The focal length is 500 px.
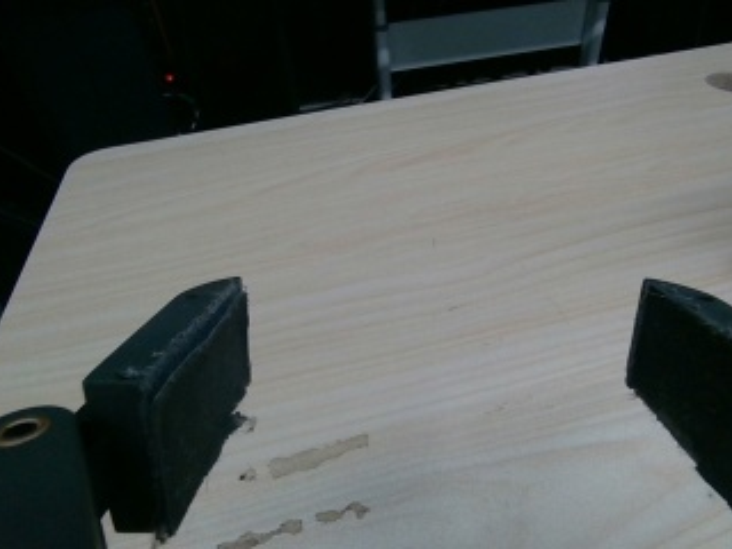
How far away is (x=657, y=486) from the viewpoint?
171 mm

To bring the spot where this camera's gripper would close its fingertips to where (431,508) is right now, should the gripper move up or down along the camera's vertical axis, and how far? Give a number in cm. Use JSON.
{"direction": "down", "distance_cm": 7.6}

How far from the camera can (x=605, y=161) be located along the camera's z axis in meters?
0.332

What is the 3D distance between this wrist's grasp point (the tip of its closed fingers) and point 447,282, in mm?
150

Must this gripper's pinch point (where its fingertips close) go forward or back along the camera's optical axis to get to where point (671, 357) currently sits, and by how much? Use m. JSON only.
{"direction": "back", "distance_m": 0.027}

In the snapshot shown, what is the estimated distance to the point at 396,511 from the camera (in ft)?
0.578

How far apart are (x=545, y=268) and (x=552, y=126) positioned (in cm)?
16.7

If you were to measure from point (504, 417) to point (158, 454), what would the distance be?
0.527 ft

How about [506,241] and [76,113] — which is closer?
[506,241]

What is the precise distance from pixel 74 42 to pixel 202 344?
1.161 m

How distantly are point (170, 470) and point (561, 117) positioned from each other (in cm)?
39.4

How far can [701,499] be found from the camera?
166 mm

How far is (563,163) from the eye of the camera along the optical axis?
33.6 cm

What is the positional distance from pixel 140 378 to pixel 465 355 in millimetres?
177

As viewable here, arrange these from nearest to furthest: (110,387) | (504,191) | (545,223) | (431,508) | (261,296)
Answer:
(110,387) → (431,508) → (261,296) → (545,223) → (504,191)

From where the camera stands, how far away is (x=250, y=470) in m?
0.195

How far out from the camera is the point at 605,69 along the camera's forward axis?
44.4 cm

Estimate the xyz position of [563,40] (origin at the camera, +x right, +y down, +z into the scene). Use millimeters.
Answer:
(541, -641, 1318)

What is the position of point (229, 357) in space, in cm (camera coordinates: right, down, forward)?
(-2.3, 1.4, 8.7)

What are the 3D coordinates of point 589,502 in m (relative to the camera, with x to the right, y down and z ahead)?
(0.079, 0.081, 0.170)

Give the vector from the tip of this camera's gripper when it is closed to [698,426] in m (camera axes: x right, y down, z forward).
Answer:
(0.040, 0.018, -0.032)

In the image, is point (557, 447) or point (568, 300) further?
point (568, 300)

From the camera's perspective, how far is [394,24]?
4.377ft

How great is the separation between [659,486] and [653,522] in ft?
0.047

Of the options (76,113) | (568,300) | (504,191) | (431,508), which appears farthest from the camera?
(76,113)

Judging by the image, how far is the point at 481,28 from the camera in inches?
51.82

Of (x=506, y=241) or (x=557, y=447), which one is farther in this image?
(x=506, y=241)
